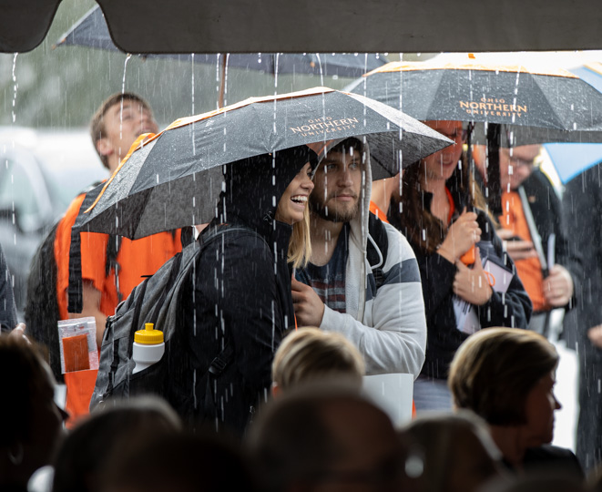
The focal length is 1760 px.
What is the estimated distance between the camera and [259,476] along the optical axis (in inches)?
100

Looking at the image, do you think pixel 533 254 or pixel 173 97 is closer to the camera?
pixel 533 254

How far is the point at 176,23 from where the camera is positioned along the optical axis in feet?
17.0

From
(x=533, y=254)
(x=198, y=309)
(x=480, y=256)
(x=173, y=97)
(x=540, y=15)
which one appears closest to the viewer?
(x=540, y=15)

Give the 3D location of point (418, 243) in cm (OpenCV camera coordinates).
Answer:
(61, -1, 920)

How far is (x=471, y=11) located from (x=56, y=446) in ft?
7.70

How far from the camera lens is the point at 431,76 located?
9.36 m

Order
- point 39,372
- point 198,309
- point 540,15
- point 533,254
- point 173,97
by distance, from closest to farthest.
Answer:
1. point 39,372
2. point 540,15
3. point 198,309
4. point 533,254
5. point 173,97

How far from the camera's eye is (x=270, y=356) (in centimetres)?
636

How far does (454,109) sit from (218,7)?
3.68 metres

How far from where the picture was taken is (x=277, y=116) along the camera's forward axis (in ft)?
23.5

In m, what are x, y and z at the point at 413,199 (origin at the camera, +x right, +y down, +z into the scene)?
(0.61, -0.25, 9.44)

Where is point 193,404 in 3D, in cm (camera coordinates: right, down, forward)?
(-39, 58, 643)

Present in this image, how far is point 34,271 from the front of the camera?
395 inches

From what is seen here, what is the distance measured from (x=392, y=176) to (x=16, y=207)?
28.0ft

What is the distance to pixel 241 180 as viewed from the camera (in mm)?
7121

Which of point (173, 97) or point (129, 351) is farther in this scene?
point (173, 97)

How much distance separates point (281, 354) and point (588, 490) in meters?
2.87

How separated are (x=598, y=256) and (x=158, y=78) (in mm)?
13634

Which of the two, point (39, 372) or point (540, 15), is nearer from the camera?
point (39, 372)

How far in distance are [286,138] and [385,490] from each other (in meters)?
4.20

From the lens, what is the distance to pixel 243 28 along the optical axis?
5199 mm

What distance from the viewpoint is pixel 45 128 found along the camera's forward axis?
2128 centimetres
